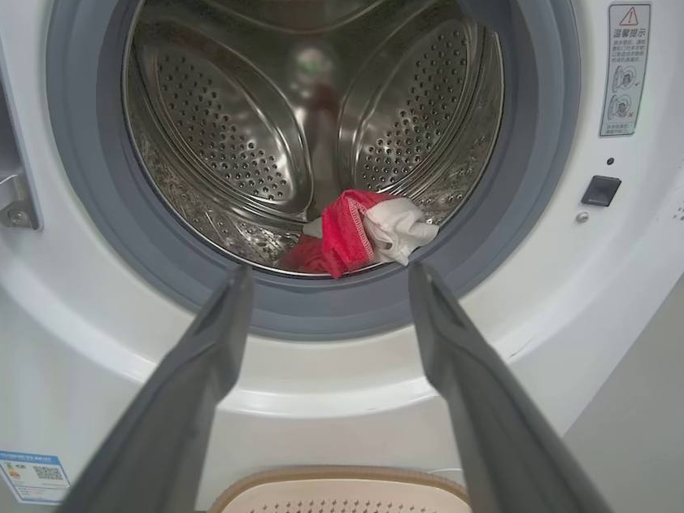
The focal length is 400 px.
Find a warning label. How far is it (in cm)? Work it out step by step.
Location: (628, 14)
Edge pixels: (620, 136), (630, 3)
Size in pixels = sqrt((630 - 620)^2 + (136 - 3)^2) = 133 px
Physical size: about 8.3 cm
Distance from the camera = focal length * physical size / size in pixels = 400 * 8.3 / 133 = 25.0 cm
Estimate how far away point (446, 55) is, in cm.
54.6
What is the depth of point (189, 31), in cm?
55.5
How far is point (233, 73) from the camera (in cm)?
58.7
